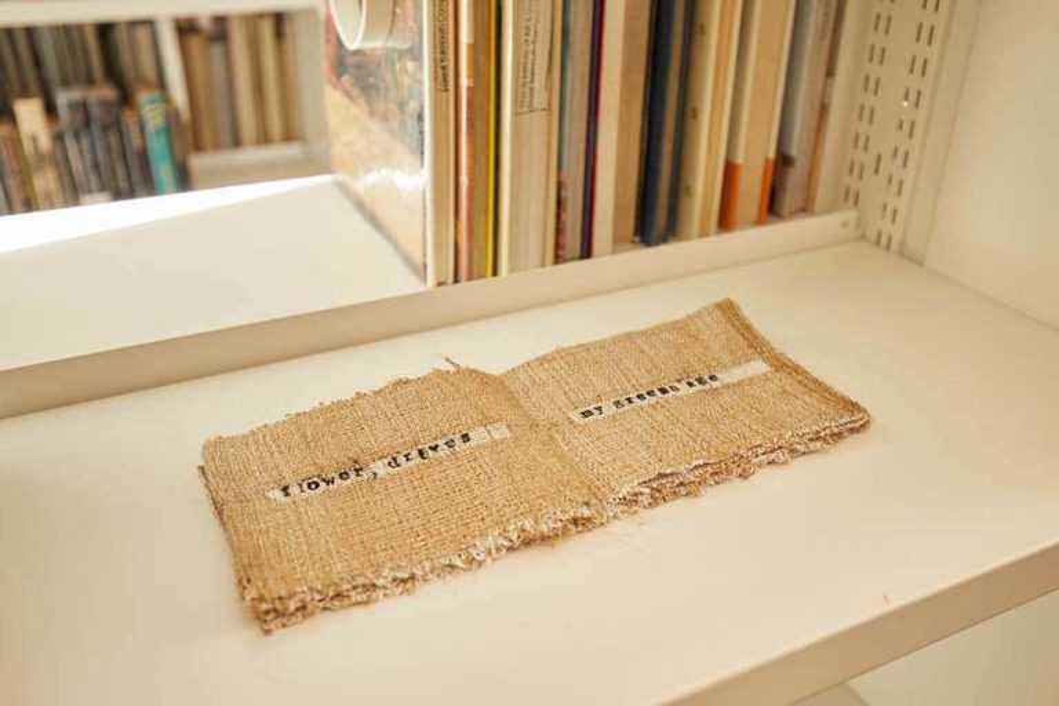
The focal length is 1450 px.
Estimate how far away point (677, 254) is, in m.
0.802
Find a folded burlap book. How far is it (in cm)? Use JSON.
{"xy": [503, 461], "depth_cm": 65.9}
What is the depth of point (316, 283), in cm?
75.3
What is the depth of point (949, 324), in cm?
77.4
